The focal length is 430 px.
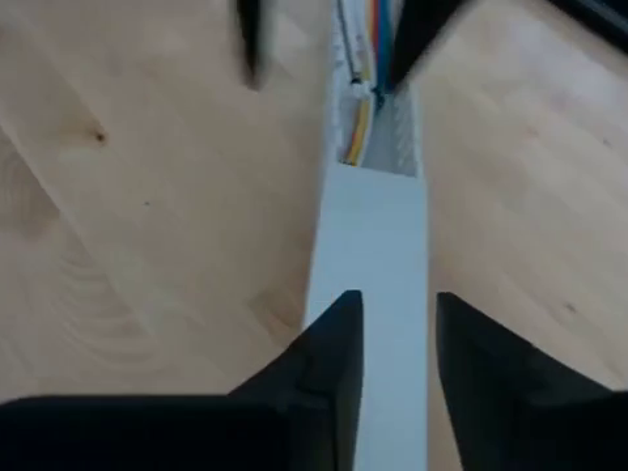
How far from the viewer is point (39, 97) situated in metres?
0.266

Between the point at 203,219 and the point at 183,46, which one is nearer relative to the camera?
the point at 203,219

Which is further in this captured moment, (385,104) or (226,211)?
(385,104)

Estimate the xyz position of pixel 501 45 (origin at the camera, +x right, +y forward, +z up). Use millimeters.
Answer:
(187, 408, 190)

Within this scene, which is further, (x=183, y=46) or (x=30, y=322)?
(x=183, y=46)

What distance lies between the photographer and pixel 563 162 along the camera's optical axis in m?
0.326

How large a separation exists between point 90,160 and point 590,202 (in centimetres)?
34.0

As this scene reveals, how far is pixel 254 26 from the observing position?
0.166 m

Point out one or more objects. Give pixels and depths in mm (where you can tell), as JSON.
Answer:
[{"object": "cables", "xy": [360, 111]}, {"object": "white channel", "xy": [370, 247], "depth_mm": 193}]

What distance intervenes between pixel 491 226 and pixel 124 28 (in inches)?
11.46

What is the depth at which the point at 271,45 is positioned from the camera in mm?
331

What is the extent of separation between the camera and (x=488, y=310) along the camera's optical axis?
242 millimetres

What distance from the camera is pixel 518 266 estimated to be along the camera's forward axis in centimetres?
26.3

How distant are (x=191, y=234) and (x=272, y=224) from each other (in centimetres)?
4.3

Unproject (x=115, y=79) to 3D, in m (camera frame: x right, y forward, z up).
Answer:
(-0.126, 0.284, 0.100)

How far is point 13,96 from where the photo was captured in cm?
26.4

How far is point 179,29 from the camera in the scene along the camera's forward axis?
323 millimetres

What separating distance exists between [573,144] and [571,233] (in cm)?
10.3
